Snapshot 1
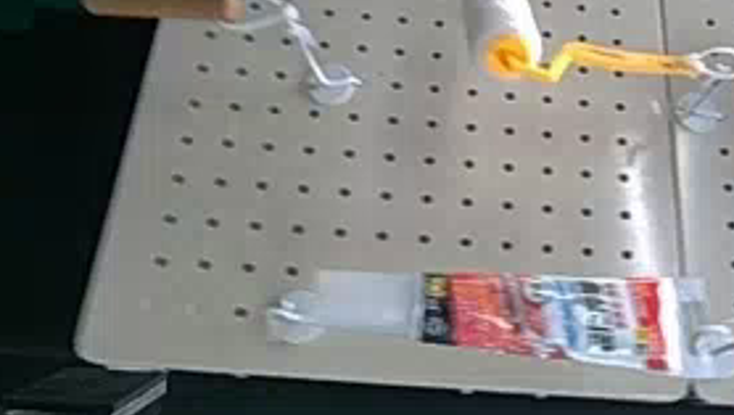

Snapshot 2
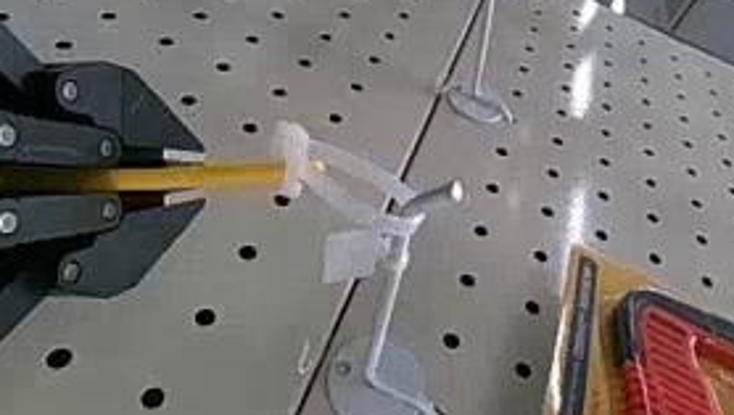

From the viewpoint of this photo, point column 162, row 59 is 271mm away.
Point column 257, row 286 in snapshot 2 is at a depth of 210mm.
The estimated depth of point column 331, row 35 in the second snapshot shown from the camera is 318mm.
